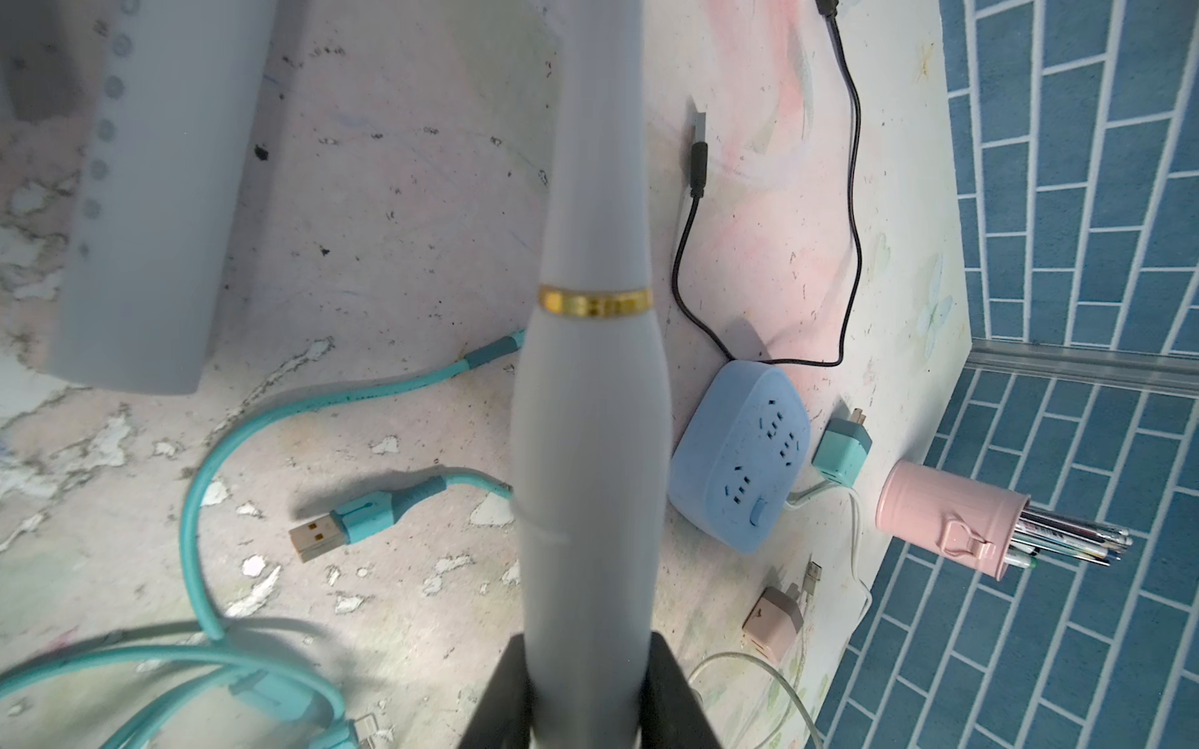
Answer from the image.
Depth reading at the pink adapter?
~34.7 cm
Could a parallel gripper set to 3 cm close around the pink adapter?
no
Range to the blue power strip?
~23.9 cm
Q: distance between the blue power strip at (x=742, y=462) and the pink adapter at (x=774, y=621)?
~18.8 cm
